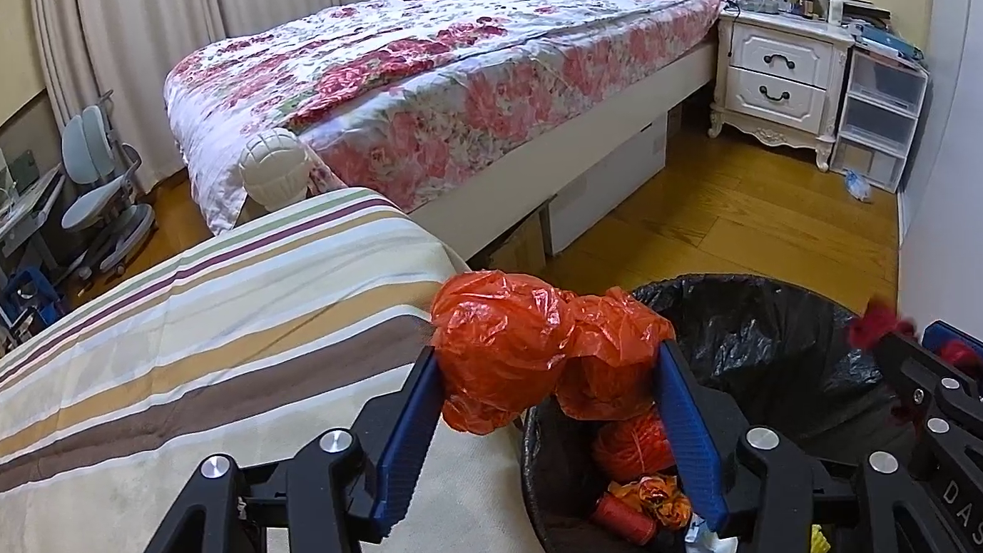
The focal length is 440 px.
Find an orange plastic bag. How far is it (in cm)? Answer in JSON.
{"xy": [503, 331], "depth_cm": 10.4}
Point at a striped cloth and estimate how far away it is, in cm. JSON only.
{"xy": [257, 340], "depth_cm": 19.8}
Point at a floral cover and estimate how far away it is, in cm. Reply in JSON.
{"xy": [412, 86], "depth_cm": 62.1}
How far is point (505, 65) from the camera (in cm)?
73.8
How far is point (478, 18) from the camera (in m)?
0.838
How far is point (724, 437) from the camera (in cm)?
7.4
